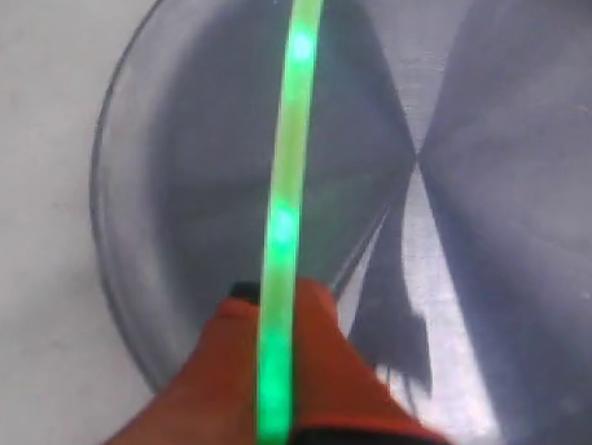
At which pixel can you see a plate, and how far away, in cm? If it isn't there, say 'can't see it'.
x=538, y=201, 24.8 centimetres
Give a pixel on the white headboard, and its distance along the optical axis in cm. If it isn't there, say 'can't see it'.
can't see it
